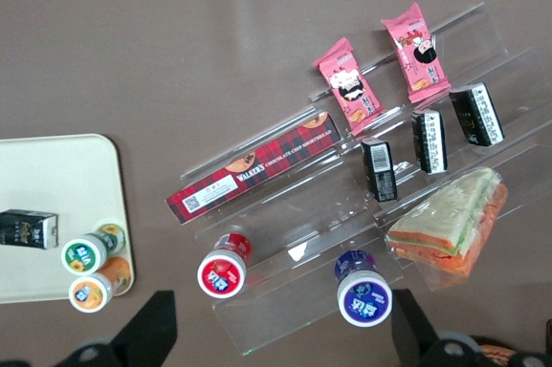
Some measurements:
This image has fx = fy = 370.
Q: Moving the blue-capped cup at (363, 288) away from the photo's centre by pushing: which side is the pusher on, right or left?
A: Left
Q: Seen from the wrist camera, should the robot steer its gripper left or right to approach the blue-capped cup at (363, 288)?
A: Right
Q: If the hand sits mid-frame, which side of it, right or left, has more room to spare because of the sandwich at (452, 223)?
A: Left
